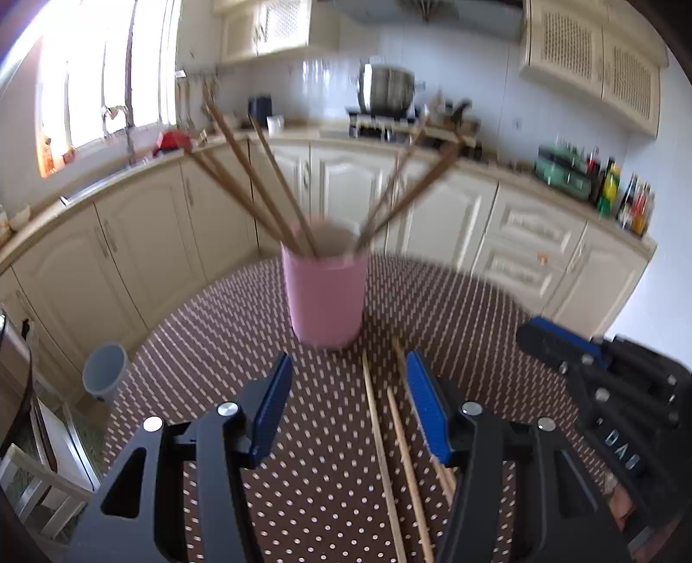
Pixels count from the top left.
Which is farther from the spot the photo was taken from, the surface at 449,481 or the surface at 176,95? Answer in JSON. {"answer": "surface at 176,95"}
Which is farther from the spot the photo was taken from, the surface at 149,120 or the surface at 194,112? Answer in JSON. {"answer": "surface at 194,112"}
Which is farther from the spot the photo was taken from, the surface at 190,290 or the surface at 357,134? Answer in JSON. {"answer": "surface at 190,290"}
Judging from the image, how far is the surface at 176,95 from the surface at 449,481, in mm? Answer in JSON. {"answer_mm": 1926}
